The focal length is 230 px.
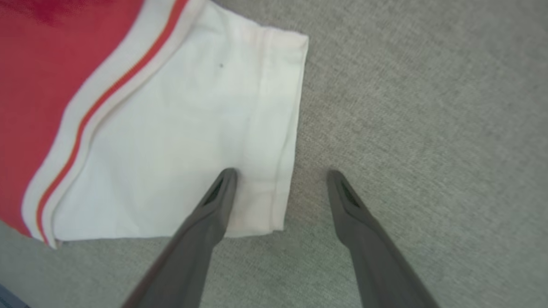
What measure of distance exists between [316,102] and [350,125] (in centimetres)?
1.8

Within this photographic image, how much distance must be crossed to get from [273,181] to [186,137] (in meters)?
0.046

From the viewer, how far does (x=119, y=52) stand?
0.102m

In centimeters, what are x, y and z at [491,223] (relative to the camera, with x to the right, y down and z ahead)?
(10.2, 3.3, 10.4)

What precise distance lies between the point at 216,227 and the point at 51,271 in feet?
0.424

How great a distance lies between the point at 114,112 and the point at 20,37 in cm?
6.3

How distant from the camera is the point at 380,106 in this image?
101 mm

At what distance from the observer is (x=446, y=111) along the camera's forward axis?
0.100 m

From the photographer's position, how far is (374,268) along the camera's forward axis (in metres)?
0.064

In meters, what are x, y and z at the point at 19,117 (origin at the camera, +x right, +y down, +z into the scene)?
(-0.133, -0.019, 0.111)

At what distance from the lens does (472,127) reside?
101mm

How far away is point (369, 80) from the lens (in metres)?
0.100

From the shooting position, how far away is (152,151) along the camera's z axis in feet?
0.358

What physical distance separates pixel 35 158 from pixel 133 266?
0.077 metres

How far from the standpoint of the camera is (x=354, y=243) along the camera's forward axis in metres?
0.076

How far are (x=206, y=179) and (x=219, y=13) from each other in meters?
0.075

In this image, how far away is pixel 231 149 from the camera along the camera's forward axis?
107mm

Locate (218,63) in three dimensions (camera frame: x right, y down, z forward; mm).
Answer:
(-24, -40, 100)
